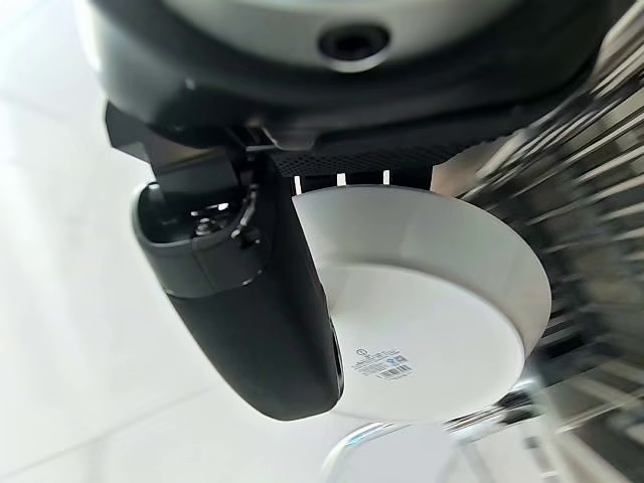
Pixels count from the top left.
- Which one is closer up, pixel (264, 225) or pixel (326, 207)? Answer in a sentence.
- For pixel (264, 225) versus pixel (326, 207), closer to the camera is pixel (264, 225).
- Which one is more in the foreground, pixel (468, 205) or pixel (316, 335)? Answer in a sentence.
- Weighing pixel (468, 205) against pixel (316, 335) for camera distance, the nearer is pixel (316, 335).
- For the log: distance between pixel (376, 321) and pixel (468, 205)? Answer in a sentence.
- A string stretched from pixel (376, 321) to pixel (468, 205) would measure 66mm.
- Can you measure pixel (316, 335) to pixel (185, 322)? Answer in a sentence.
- The 3D distance between pixel (316, 335) and pixel (185, 322) comes to 32mm.
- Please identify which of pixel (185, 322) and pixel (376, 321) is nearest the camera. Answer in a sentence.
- Comparing pixel (185, 322) with pixel (376, 321), the nearer to the camera is pixel (185, 322).
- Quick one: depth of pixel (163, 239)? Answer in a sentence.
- As far as I can tell, pixel (163, 239) is 60mm from the camera.
